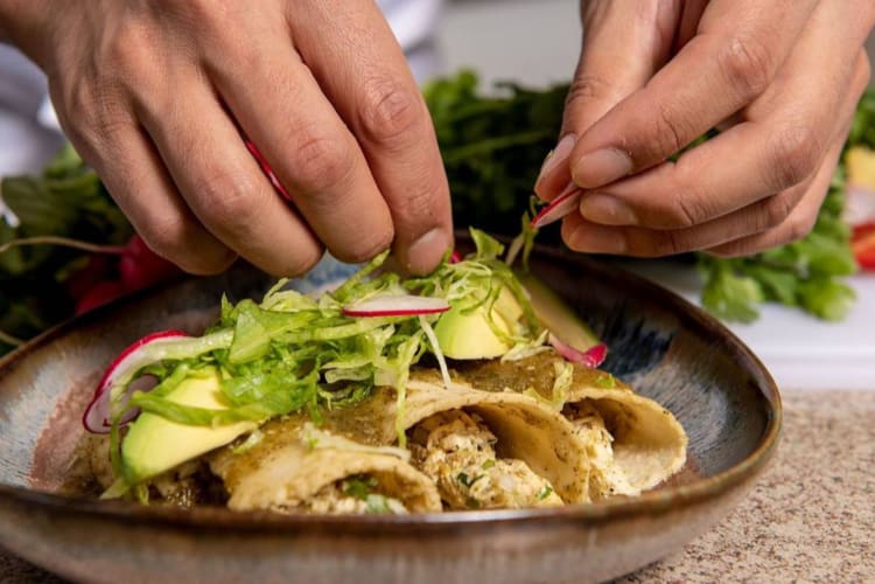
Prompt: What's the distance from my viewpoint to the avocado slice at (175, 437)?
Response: Estimated at 46.4 cm.

